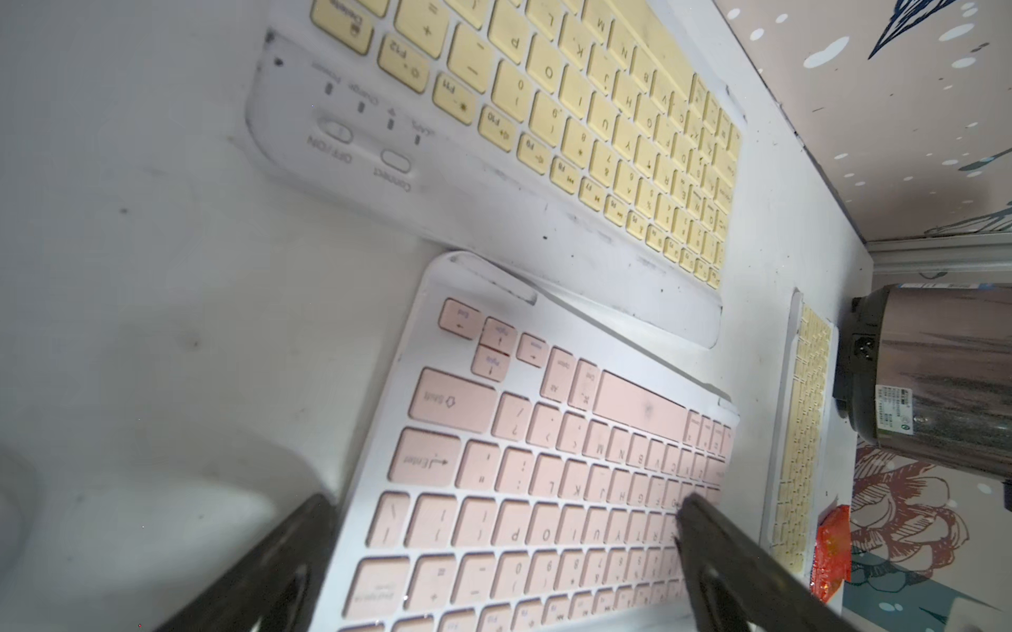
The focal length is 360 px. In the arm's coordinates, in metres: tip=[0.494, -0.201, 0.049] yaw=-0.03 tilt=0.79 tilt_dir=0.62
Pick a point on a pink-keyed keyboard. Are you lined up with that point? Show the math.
Pink-keyed keyboard: at (543, 444)
Spot straight below the gripper: (451, 471)
Error right in the picture ≈ 0.040 m
Error up in the picture ≈ -0.001 m
Picture right, in the arm's axes = (cos(yaw), sin(yaw)) = (cos(-0.03), sin(-0.03)) = (1.000, -0.030)
Picture up, in the arm's axes = (-sin(yaw), cos(yaw)) = (0.030, 1.000)
Move = error right × picture right + error up × picture up = 0.040 × (1.000, -0.030) + (-0.001) × (0.030, 1.000) = (0.040, -0.002) m
Target = tip + move = (0.494, -0.201) + (0.040, -0.002) = (0.534, -0.203) m
Length of the move = √(0.040² + (-0.002)²) = 0.040 m
Lined up (within 0.02 m)? 0.040 ≥ 0.02, so no
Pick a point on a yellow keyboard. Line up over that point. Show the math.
Yellow keyboard: at (571, 80)
Spot straight below the gripper: (451, 471)
Error right in the picture ≈ 0.050 m
Error up in the picture ≈ 0.134 m
Picture right, in the arm's axes = (cos(yaw), sin(yaw)) = (cos(-0.03), sin(-0.03)) = (1.000, -0.030)
Picture up, in the arm's axes = (-sin(yaw), cos(yaw)) = (0.030, 1.000)
Move = error right × picture right + error up × picture up = 0.050 × (1.000, -0.030) + 0.134 × (0.030, 1.000) = (0.054, 0.133) m
Target = tip + move = (0.494, -0.201) + (0.054, 0.133) = (0.548, -0.068) m
Length of the move = √(0.054² + 0.133²) = 0.144 m
Lined up already (within 0.02 m)? 0.144 ≥ 0.02, so no
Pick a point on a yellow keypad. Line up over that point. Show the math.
Yellow keypad: at (402, 60)
Spot straight below the gripper: (451, 471)
Error right in the picture ≈ -0.017 m
Error up in the picture ≈ 0.117 m
Picture right, in the arm's axes = (cos(yaw), sin(yaw)) = (cos(-0.03), sin(-0.03)) = (1.000, -0.030)
Picture up, in the arm's axes = (-sin(yaw), cos(yaw)) = (0.030, 1.000)
Move = error right × picture right + error up × picture up = -0.017 × (1.000, -0.030) + 0.117 × (0.030, 1.000) = (-0.013, 0.118) m
Target = tip + move = (0.494, -0.201) + (-0.013, 0.118) = (0.481, -0.083) m
Length of the move = √((-0.013)² + 0.118²) = 0.119 m
Lined up already (within 0.02 m)? 0.119 ≥ 0.02, so no
